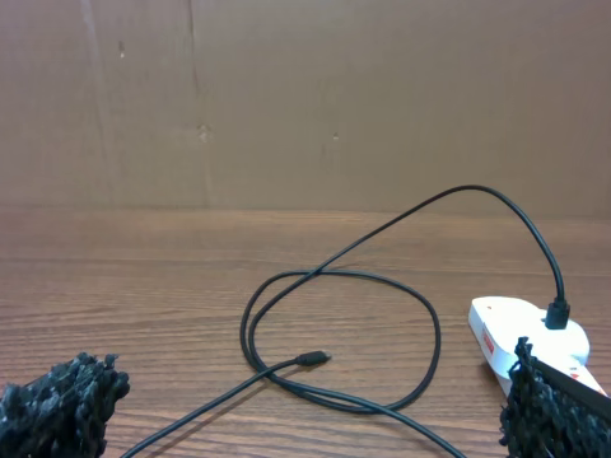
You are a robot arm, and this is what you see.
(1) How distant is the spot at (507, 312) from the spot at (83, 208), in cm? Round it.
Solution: 61 centimeters
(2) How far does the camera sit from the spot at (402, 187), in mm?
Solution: 621 millimeters
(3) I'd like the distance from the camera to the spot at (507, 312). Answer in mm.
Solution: 344 millimeters
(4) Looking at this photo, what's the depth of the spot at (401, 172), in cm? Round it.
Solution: 61 centimeters
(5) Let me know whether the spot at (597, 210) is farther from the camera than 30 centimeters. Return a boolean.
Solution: true
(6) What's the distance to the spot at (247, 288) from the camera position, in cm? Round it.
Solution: 45 centimeters
